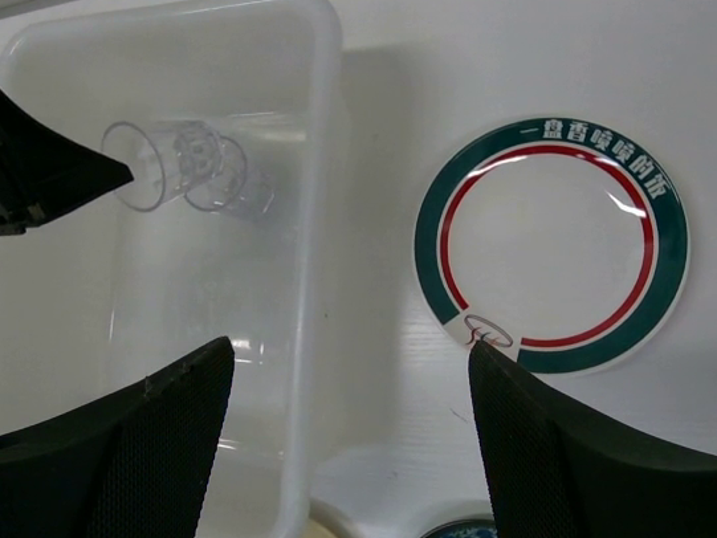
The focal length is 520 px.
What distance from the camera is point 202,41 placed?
411mm

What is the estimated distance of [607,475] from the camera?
6.0 centimetres

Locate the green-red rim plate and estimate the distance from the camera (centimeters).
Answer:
(550, 243), 40.2 centimeters

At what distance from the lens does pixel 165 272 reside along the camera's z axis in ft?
1.69

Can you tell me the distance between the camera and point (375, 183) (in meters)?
0.46

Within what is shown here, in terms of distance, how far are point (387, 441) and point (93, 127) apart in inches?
15.94

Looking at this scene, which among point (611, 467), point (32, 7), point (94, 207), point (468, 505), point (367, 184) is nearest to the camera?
point (611, 467)

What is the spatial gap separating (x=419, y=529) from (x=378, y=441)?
2.97 inches

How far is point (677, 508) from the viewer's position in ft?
0.15

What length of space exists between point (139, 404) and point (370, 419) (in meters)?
0.36

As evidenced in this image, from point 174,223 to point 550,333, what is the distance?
1.193 ft

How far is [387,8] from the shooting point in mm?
476

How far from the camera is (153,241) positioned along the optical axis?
1.716 ft

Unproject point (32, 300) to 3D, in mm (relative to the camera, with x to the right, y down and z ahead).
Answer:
(-286, 27, 458)

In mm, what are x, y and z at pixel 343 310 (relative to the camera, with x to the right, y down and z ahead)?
(-13, 36, 452)

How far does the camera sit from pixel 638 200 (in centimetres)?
38.1

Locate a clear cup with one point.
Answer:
(186, 167)

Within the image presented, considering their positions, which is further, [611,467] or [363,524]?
[363,524]
